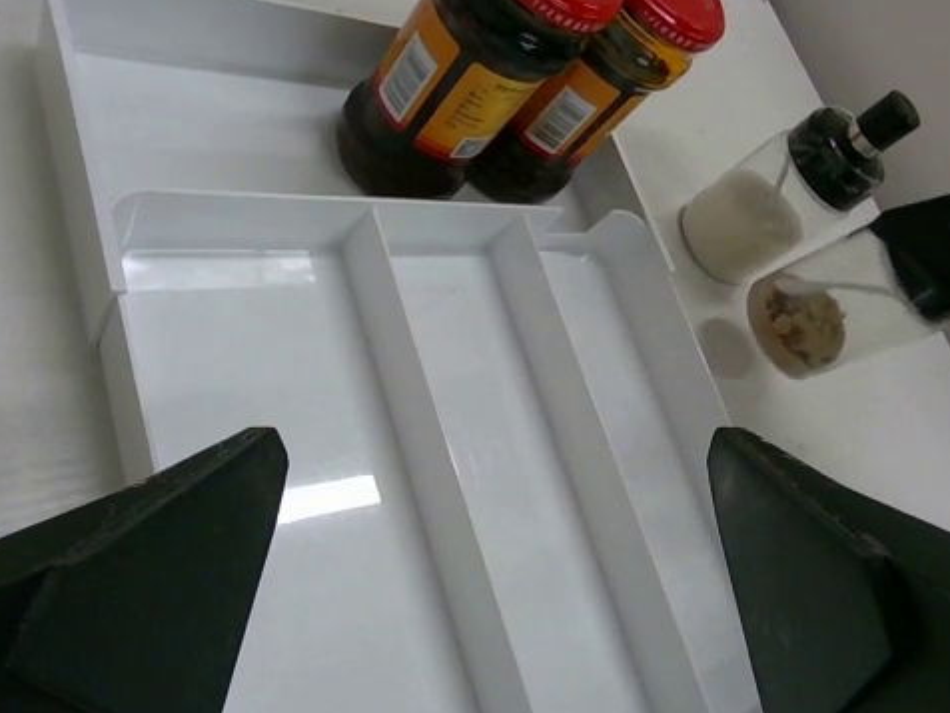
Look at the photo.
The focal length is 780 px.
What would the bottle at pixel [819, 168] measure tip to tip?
5.7 inches
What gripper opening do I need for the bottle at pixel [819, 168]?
2.3 inches
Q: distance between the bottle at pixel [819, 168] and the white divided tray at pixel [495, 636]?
12.2 inches
